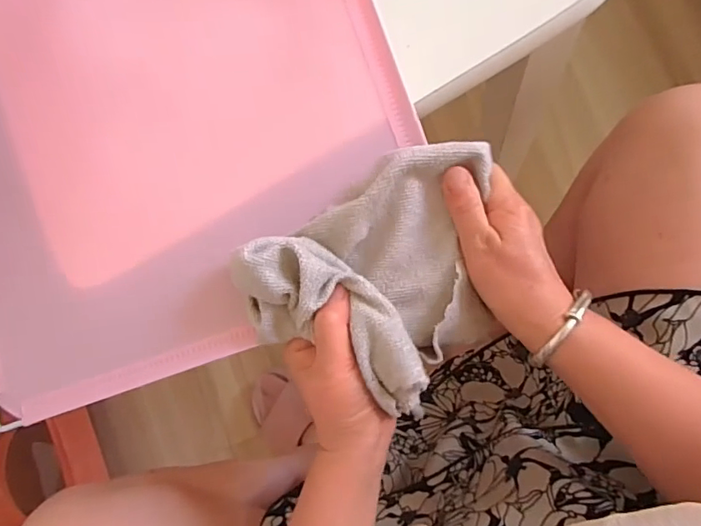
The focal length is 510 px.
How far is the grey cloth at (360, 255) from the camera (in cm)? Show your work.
Endpoints: (397, 149), (397, 418)
Real size ≈ 15.9 cm
Size in the image = 418 - 149 = 269 px
Distance = focal length · real size / size in the image = 510 · 15.9 / 269 = 30.1 cm
